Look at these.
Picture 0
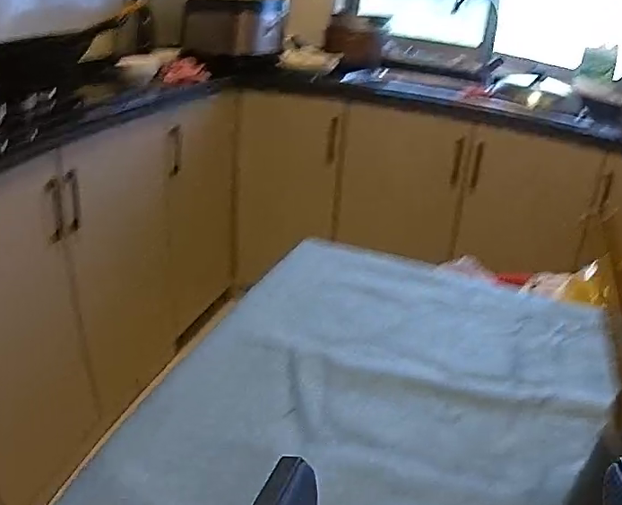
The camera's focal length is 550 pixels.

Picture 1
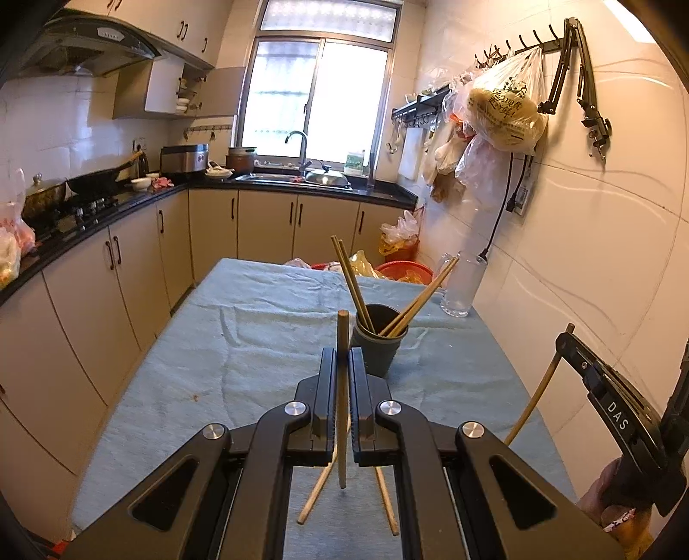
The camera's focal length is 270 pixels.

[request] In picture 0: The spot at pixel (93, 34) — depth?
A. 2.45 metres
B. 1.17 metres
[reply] B
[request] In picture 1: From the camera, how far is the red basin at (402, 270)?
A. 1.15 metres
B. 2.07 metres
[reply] A
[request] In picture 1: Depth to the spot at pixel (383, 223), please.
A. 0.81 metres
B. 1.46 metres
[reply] B
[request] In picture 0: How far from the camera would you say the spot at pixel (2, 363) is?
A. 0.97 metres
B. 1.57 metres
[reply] A
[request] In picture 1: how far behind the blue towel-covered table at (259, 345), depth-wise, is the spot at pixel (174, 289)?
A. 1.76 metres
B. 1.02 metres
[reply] B
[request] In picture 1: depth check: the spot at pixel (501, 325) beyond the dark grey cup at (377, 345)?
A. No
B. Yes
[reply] B
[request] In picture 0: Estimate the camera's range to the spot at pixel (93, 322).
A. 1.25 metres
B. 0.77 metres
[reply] A
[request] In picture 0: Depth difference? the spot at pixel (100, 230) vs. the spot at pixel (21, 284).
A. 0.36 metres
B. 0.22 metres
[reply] B
